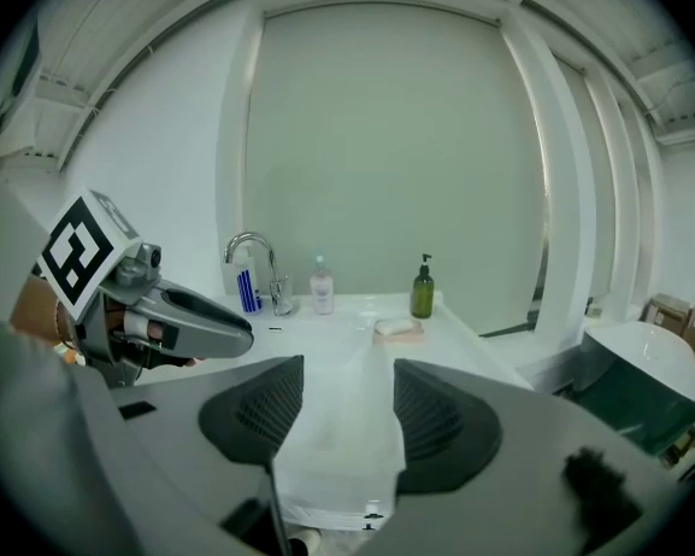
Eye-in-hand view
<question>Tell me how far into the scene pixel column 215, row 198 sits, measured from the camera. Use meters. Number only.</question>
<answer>0.542</answer>
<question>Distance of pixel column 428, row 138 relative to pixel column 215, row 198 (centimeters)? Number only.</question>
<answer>88.0</answer>
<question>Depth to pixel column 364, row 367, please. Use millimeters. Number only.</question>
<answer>445</answer>
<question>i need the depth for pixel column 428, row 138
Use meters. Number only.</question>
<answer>0.601</answer>
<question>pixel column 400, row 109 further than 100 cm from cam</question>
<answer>No</answer>
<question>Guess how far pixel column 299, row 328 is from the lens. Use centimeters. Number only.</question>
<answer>49.9</answer>
